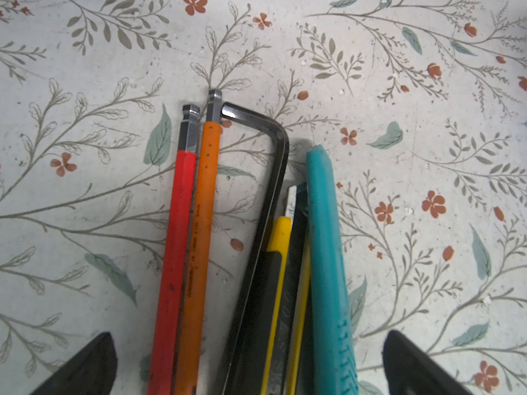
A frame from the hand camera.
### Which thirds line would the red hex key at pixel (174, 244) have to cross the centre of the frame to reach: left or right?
Right.

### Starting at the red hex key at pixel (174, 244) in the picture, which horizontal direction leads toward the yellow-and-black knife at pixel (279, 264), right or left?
Right.

